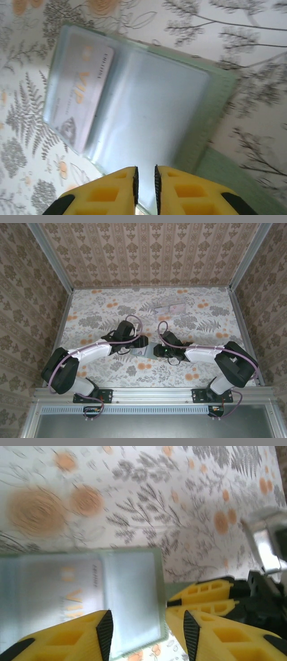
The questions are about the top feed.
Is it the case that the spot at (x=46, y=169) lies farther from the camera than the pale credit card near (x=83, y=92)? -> yes
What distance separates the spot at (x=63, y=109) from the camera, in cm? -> ~15.6 centimetres
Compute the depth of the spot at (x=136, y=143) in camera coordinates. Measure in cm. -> ~12.3 centimetres
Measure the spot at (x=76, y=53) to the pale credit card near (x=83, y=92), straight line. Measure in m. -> ~0.035 metres
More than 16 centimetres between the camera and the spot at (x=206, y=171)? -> no
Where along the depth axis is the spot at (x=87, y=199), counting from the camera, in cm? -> ~6.1 centimetres
